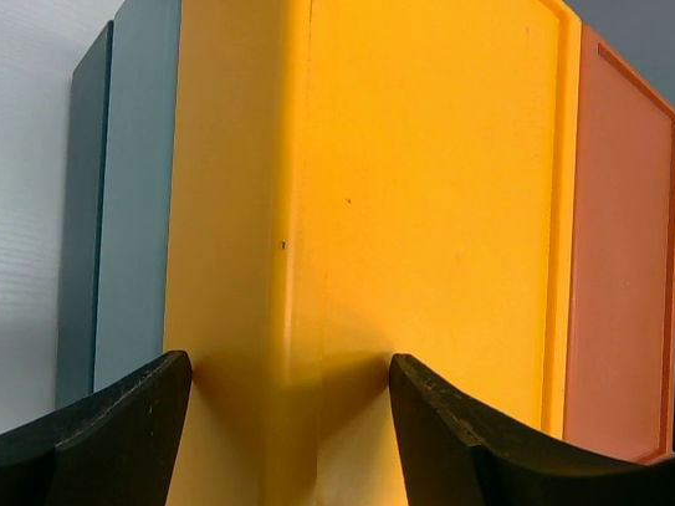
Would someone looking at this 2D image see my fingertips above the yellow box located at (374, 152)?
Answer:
no
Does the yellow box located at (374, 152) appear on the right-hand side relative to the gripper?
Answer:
yes
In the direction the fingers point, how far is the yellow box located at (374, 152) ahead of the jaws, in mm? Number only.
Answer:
43
